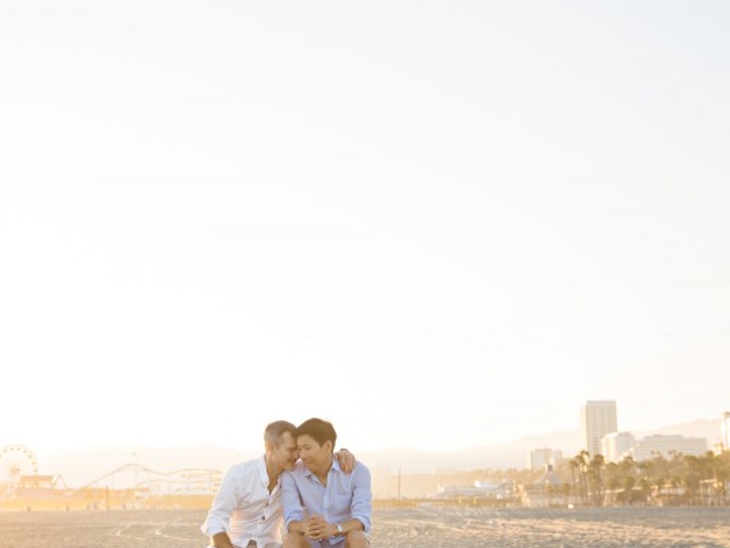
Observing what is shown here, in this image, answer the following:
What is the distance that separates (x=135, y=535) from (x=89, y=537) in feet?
5.42

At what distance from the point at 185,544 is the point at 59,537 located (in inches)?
373

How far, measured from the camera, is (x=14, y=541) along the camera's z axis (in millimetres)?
29143

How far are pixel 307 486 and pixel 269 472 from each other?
25 cm

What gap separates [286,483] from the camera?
17.2 ft

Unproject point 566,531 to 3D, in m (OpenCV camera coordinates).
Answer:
(7.23, 9.38, 35.23)

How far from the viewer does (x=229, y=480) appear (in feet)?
17.8

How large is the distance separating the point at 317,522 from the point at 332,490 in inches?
14.9

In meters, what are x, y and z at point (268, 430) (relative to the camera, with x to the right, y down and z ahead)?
(-0.56, 0.90, 5.38)

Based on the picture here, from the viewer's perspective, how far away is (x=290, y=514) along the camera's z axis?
5102 mm

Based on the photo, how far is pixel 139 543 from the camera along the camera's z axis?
2773 cm

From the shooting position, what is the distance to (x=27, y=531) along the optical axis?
124ft

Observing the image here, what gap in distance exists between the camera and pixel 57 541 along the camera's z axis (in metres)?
29.8

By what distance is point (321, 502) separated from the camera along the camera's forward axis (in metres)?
5.30

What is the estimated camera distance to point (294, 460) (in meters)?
5.32

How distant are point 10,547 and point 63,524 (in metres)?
22.5

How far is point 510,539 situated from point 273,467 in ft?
84.2

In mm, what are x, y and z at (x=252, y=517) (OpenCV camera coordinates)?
(-653, 1408, 5419)
